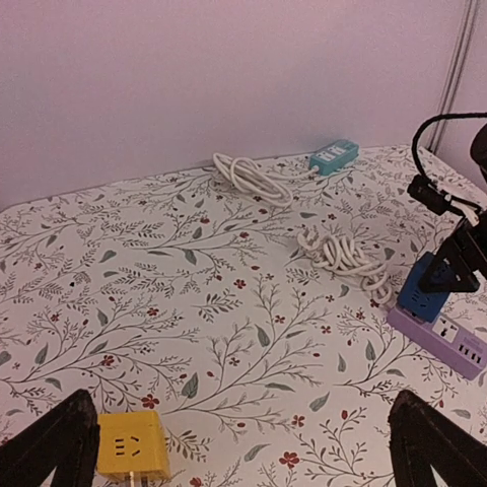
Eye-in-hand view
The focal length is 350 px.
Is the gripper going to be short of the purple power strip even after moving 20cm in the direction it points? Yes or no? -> yes
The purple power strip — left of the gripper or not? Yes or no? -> no
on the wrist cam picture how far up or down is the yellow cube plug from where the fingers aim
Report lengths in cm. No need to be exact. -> down 19
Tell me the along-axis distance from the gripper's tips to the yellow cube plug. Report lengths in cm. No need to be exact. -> 10
